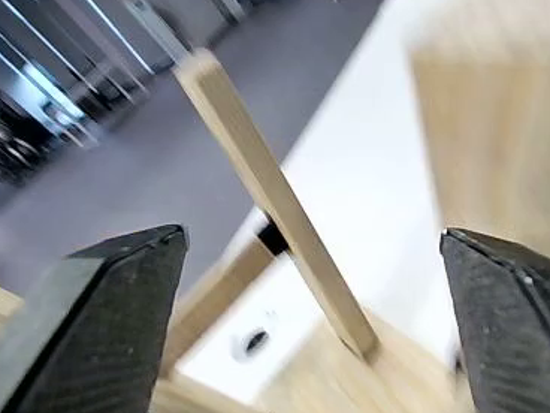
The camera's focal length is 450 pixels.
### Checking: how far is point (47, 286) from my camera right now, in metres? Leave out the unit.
0.070

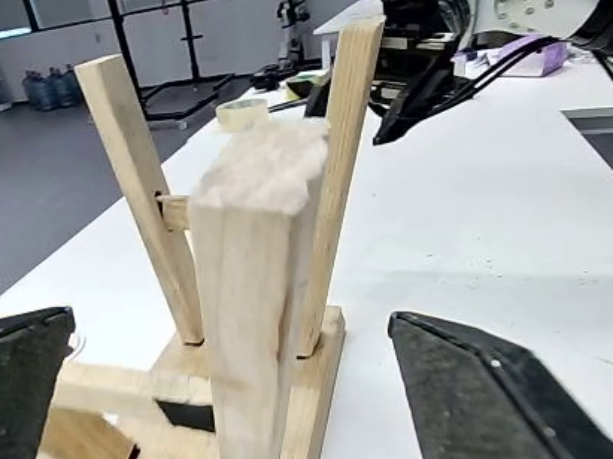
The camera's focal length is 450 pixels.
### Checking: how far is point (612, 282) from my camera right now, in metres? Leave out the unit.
0.434

